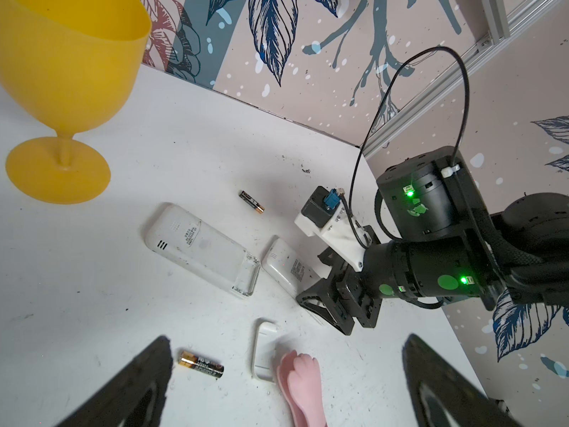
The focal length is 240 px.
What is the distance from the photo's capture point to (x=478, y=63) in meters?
0.61

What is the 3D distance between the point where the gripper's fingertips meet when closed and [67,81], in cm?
18.1

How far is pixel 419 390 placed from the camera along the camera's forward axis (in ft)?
0.28

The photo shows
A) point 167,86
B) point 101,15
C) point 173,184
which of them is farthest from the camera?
point 167,86

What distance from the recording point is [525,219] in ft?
0.63

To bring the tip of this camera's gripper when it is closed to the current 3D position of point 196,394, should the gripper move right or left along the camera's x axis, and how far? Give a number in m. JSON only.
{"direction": "left", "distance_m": 0.080}

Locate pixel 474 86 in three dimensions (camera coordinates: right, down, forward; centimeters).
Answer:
(50.5, -31.6, 62.4)

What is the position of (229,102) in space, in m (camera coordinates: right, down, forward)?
(-0.107, -0.203, 0.466)

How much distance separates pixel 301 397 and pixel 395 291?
0.454 ft

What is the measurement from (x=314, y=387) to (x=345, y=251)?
13.6cm

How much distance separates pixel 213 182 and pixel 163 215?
0.10m

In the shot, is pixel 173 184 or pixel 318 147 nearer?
pixel 173 184

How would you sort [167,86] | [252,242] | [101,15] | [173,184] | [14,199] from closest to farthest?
[101,15], [14,199], [173,184], [252,242], [167,86]

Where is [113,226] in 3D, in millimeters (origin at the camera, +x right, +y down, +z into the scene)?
(-172, 12, 242)

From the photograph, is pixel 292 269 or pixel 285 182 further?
pixel 285 182

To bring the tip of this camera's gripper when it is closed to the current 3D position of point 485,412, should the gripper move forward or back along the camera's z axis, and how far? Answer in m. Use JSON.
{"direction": "back", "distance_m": 0.035}

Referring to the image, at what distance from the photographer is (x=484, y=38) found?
591 millimetres

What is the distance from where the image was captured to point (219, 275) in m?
0.27

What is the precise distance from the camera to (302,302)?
322 millimetres

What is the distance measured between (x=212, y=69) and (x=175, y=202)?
292mm

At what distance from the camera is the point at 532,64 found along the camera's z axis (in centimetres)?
54.2

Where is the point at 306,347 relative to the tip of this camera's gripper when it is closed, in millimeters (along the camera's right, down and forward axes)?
(29, 114, 221)

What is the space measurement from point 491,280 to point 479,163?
1.827 ft

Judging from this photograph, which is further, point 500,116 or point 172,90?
point 500,116

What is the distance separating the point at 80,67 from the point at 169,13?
31.8 centimetres

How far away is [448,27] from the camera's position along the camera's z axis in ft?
1.79

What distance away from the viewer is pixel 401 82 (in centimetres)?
64.6
